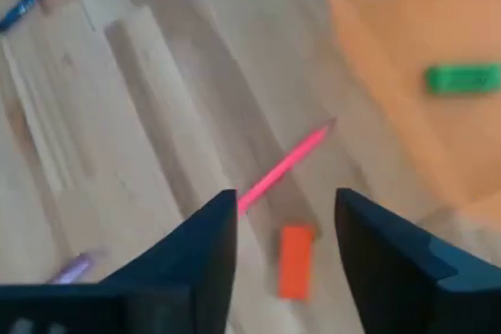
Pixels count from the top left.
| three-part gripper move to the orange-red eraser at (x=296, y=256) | right by 0.017 metres / down by 0.111 metres / forward by 0.121 metres |
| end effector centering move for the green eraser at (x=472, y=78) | right by 0.139 metres / up by 0.004 metres |
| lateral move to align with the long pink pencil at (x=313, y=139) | right by 0.031 metres |
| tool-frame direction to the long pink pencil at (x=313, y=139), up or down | down |
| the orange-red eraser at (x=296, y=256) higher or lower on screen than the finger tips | lower |
